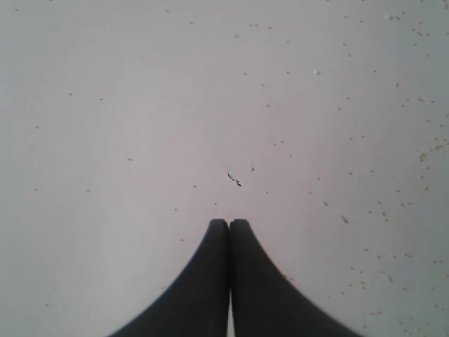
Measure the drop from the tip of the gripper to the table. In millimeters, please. The tips are 152 millimetres up.
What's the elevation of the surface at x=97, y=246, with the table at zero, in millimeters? It's 0 millimetres up.
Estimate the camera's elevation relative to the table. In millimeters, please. It's 272 millimetres up.
